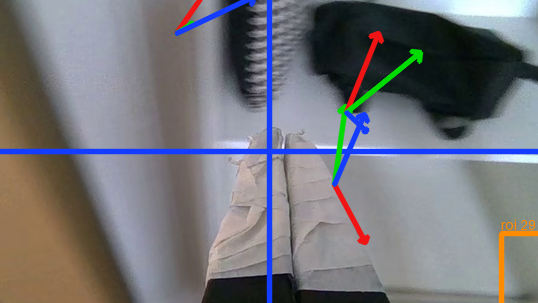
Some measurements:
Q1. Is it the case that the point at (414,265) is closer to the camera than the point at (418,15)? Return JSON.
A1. {"estimate": false}

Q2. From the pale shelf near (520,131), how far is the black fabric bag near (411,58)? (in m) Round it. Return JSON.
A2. {"estimate_m": 0.22}

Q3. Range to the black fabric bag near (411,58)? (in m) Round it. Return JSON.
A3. {"estimate_m": 0.63}

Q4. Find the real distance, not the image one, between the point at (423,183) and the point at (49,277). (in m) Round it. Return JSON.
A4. {"estimate_m": 1.02}

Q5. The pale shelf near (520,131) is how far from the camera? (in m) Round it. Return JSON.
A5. {"estimate_m": 0.67}

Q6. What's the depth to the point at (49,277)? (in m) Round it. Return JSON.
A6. {"estimate_m": 0.43}

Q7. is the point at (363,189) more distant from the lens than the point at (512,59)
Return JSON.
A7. {"estimate": true}

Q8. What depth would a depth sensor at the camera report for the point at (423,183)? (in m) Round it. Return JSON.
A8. {"estimate_m": 1.17}

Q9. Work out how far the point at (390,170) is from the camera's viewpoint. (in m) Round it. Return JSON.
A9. {"estimate_m": 1.20}

